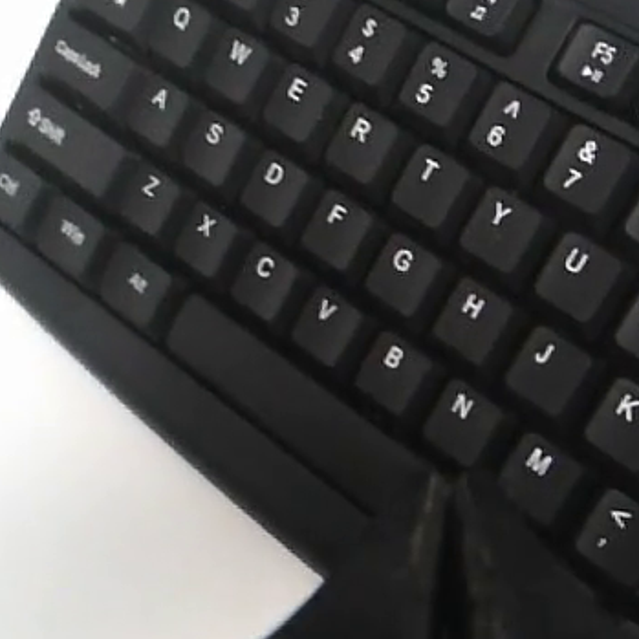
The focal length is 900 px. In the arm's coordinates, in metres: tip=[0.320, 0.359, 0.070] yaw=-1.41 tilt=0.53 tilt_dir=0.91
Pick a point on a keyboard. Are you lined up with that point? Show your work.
Keyboard: pixel (383, 207)
Going straight down, the gripper lands at: (555, 509)
Offset right in the image: about -0.041 m
Offset up in the image: about 0.062 m
Image right, in the arm's axes = (cos(yaw), sin(yaw)) = (cos(-1.41), sin(-1.41)) = (0.160, -0.987)
Image up, in the arm's axes = (-sin(yaw), cos(yaw)) = (0.987, 0.160)
Move = offset right * image right + offset up * image up = -0.041 * (0.160, -0.987) + 0.062 * (0.987, 0.160) = (0.055, 0.050) m
New position = tip + move = (0.320, 0.359) + (0.055, 0.050) = (0.375, 0.409) m
Distance to move = sqrt(0.055^2 + 0.050^2) = 0.074 m
Lined up (within 0.02 m)? 0.074 >= 0.02, so no
